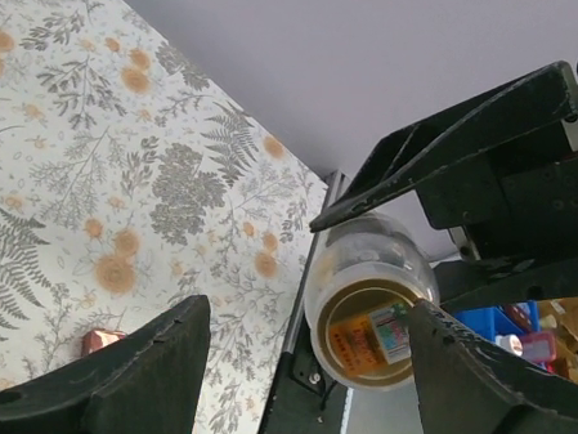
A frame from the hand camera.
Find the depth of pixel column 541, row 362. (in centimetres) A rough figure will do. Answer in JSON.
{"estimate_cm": 96}

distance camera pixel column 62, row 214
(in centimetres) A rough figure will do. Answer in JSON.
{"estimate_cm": 54}

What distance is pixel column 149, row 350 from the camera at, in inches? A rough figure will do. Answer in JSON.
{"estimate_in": 4}

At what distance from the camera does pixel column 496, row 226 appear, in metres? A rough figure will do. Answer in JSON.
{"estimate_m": 0.26}

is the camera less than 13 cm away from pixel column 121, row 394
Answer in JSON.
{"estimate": true}

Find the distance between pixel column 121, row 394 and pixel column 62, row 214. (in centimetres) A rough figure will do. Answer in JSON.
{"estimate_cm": 51}

